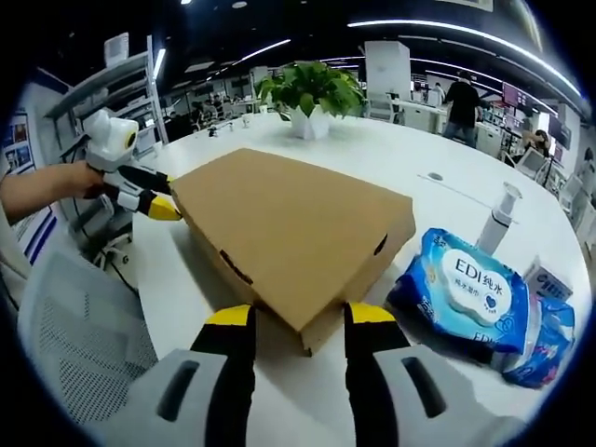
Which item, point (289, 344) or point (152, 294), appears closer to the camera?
point (289, 344)

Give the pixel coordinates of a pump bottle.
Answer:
(495,219)

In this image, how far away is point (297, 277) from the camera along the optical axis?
0.345ft

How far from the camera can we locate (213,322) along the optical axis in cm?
8.4

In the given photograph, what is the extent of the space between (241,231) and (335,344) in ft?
0.426

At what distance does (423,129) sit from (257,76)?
5.455 m

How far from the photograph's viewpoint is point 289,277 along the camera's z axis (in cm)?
10.6

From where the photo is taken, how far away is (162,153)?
0.962 meters

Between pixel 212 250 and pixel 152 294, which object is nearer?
pixel 212 250

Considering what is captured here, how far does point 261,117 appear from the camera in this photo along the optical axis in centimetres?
132.4

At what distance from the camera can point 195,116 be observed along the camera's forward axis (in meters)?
4.733

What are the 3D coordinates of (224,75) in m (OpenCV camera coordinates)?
(-2.435, -4.766, 4.852)

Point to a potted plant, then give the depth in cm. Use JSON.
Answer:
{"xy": [313, 93], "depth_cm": 52.3}

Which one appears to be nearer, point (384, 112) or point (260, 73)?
point (384, 112)

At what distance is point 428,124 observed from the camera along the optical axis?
2.183 metres

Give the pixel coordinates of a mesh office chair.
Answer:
[75, 326]

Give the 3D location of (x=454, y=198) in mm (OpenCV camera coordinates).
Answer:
(319, -44, 306)

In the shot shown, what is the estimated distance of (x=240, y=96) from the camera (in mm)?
5415

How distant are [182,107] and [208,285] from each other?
272.52 inches

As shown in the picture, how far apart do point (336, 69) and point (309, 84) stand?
12.7 cm
